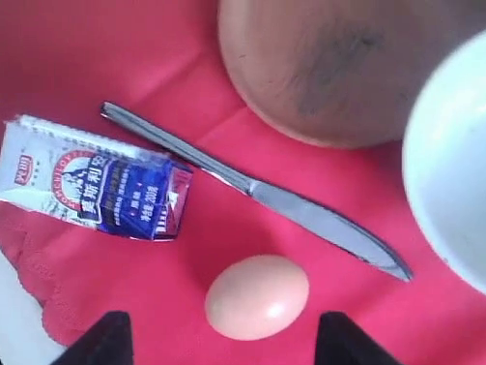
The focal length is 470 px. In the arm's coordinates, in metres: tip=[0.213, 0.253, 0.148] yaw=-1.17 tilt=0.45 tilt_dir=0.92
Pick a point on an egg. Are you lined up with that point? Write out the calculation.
Egg: at (259, 294)
Going straight down, the gripper lands at: (278, 286)
Gap right in the image ≈ -0.010 m
Gap up in the image ≈ -0.005 m
Image right, in the arm's axes = (cos(yaw), sin(yaw)) = (cos(-1.17), sin(-1.17)) = (0.390, -0.921)
Image up, in the arm's axes = (-sin(yaw), cos(yaw)) = (0.921, 0.390)
Move = gap right * image right + gap up * image up = -0.010 * (0.390, -0.921) + (-0.005) * (0.921, 0.390) = (-0.009, 0.007) m
Target = tip + move = (0.213, 0.253) + (-0.009, 0.007) = (0.204, 0.260) m
Distance to move = sqrt((-0.009)^2 + 0.007^2) = 0.011 m
Lined up (within 0.02 m)? 0.011 < 0.02, so yes
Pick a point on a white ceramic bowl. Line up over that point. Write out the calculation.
White ceramic bowl: at (468, 165)
Going straight down, the gripper lands at: (278, 286)
Gap right in the image ≈ 0.096 m
Gap up in the image ≈ 0.065 m
Image right, in the arm's axes = (cos(yaw), sin(yaw)) = (cos(-1.17), sin(-1.17)) = (0.390, -0.921)
Image up, in the arm's axes = (-sin(yaw), cos(yaw)) = (0.921, 0.390)
Move = gap right * image right + gap up * image up = 0.096 * (0.390, -0.921) + 0.065 * (0.921, 0.390) = (0.097, -0.063) m
Target = tip + move = (0.213, 0.253) + (0.097, -0.063) = (0.310, 0.190) m
Distance to move = sqrt(0.097^2 + (-0.063)^2) = 0.116 m
Lined up before moving (within 0.02 m)? 0.116 >= 0.02, so no
